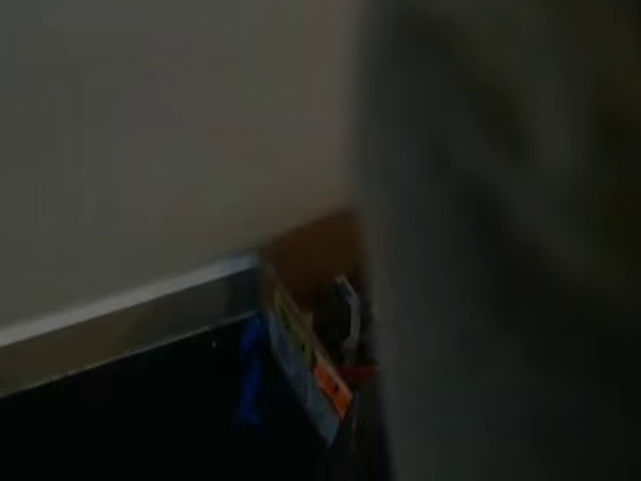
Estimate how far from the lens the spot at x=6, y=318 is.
Seen from the camera, the spot at x=6, y=318 lies at a depth of 29.0 in.
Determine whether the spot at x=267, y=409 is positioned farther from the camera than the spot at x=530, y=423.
yes
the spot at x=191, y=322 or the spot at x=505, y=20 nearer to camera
For the spot at x=191, y=322 versus the spot at x=505, y=20, closer to the camera is the spot at x=505, y=20.
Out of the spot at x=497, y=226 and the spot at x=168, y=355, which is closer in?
Between the spot at x=497, y=226 and the spot at x=168, y=355, the one that comes first in depth is the spot at x=497, y=226.
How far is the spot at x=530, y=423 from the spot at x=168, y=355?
Between the spot at x=530, y=423 and the spot at x=168, y=355, the distance is 31.5 in.
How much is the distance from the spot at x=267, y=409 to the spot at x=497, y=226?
Measured in 3D, the distance from the spot at x=267, y=409 to the spot at x=497, y=226 is 30.0 in.
